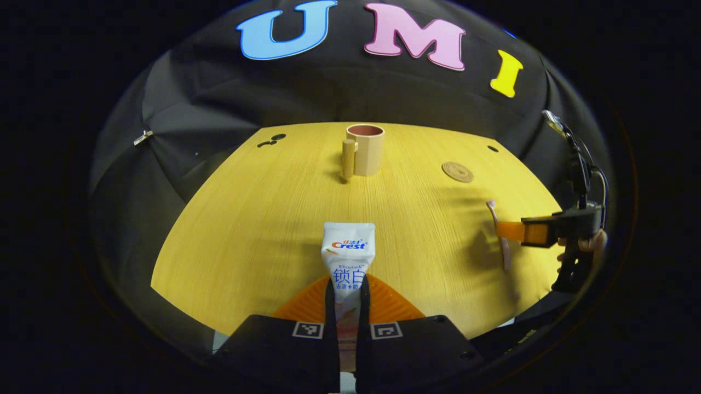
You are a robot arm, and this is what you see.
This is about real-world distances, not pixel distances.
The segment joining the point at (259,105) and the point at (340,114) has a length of 31 centimetres.
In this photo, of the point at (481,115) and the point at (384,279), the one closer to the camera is the point at (384,279).
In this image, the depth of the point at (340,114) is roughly 57 centimetres.
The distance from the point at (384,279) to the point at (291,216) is 19 centimetres.
